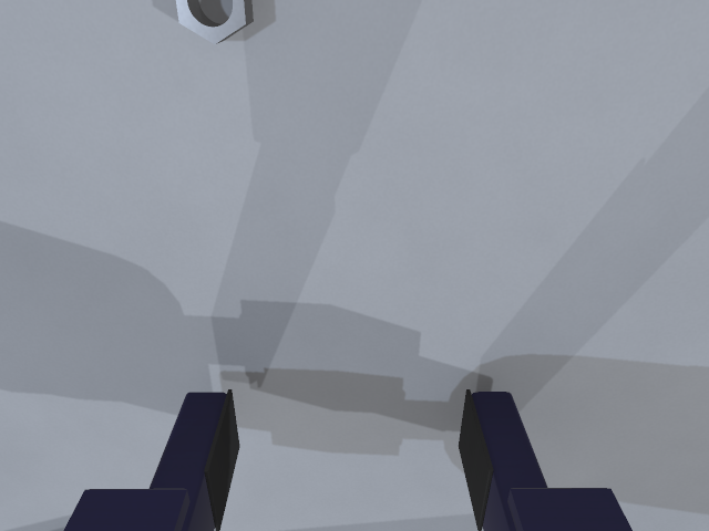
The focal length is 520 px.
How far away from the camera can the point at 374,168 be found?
0.387 ft

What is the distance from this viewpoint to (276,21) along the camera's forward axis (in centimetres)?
10.4

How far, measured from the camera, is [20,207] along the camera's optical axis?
0.128 metres

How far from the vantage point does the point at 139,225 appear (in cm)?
12.8

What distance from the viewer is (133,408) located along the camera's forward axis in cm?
15.9

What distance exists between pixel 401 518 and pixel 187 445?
88 millimetres

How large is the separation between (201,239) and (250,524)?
4.44 inches

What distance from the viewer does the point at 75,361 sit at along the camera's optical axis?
0.151m

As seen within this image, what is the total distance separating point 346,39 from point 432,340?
7.8cm

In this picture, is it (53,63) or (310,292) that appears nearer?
(53,63)

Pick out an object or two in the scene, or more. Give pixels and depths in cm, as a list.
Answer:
- nut (209, 27): 9.9 cm

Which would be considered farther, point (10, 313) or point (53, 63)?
point (10, 313)

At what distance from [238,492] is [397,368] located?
0.076m

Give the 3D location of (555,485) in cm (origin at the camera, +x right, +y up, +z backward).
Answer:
(6.4, -7.0, -16.6)

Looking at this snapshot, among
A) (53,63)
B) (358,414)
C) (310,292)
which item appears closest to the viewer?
(53,63)

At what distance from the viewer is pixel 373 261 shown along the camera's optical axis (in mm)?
130

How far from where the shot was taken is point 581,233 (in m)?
0.123

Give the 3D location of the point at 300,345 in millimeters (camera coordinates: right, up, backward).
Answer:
(-15, -22, -144)
